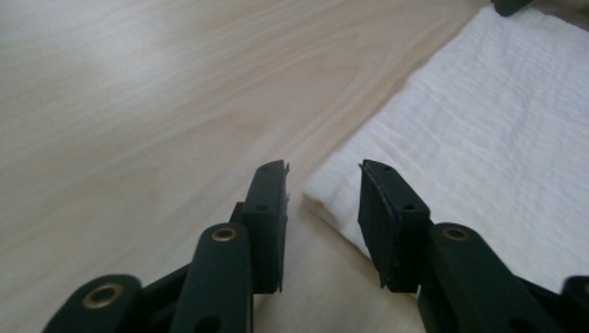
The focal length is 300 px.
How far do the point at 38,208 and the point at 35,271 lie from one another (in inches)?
0.97

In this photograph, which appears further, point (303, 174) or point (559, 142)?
point (559, 142)

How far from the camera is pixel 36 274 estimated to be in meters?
0.105

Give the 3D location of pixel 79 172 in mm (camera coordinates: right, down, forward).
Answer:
(-91, 3, 127)

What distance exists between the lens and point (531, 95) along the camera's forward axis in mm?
204

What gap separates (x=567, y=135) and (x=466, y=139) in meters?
0.075

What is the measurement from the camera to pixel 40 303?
101 mm

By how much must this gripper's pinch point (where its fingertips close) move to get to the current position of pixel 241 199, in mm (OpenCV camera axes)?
(-33, 7, 18)

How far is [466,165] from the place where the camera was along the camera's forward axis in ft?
0.529

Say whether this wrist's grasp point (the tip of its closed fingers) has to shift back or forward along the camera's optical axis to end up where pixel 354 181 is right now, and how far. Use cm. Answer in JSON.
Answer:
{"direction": "forward", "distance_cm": 3.2}

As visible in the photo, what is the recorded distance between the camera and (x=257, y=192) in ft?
0.276

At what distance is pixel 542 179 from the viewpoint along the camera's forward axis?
0.164 metres

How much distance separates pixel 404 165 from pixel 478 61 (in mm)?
123

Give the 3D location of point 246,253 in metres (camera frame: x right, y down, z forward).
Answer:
(-0.010, 0.018, 0.063)

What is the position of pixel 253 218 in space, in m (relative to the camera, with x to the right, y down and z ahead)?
(-0.010, 0.013, 0.074)

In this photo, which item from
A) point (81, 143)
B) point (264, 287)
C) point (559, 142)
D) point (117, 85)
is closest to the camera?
point (264, 287)

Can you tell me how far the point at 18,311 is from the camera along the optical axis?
99 mm

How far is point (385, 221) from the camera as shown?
0.079 metres

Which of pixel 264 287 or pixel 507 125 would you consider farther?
pixel 507 125

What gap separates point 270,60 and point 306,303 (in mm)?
137

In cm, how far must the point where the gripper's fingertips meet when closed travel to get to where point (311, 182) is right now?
2.8

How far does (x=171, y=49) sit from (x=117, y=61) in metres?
0.030

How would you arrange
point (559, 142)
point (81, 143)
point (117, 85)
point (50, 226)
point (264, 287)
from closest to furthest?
point (264, 287), point (50, 226), point (81, 143), point (117, 85), point (559, 142)

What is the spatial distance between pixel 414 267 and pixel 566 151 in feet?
0.560

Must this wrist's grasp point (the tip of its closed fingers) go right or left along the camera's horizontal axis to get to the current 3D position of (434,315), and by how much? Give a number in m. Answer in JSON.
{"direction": "right", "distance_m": 0.021}

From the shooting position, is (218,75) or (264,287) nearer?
(264,287)

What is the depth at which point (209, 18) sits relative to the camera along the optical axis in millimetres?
196
